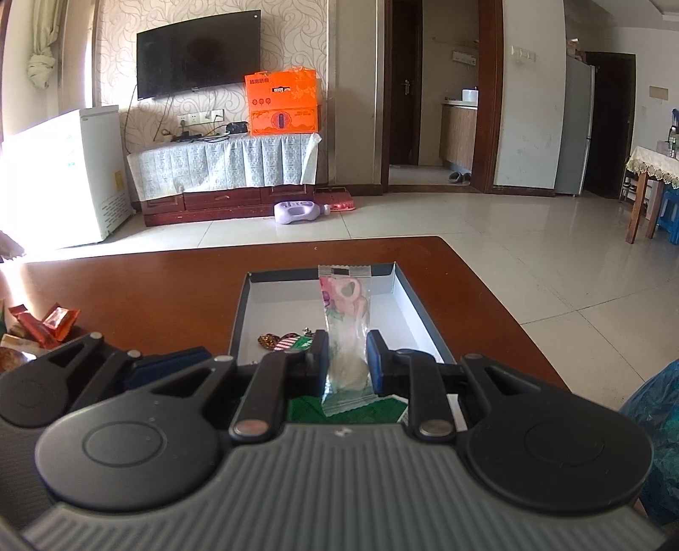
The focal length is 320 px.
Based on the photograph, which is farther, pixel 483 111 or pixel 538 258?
pixel 483 111

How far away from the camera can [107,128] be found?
1541mm

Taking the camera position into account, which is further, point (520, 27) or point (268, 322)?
point (520, 27)

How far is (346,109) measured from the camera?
6.713 feet

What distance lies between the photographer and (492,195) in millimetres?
2550

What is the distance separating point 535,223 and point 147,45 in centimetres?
306.9

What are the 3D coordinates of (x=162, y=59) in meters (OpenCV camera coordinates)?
(-1.276, -1.418, 1.596)

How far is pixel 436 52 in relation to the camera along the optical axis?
301.8 cm

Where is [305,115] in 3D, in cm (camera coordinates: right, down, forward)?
(-22.3, -82.8, 164.7)

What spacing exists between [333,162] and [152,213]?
1.330 metres

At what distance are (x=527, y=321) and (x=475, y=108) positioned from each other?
2478mm

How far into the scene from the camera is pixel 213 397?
6.9 centimetres

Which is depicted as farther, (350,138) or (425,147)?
(425,147)

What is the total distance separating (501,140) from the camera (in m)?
2.357

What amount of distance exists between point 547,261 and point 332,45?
193.4cm

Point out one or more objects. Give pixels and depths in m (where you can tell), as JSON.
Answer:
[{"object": "clear sweet packet", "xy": [346, 326]}, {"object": "box", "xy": [407, 297], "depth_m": 0.309}]

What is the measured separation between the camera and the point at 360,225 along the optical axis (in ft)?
5.957

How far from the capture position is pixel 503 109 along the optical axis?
2.224 meters
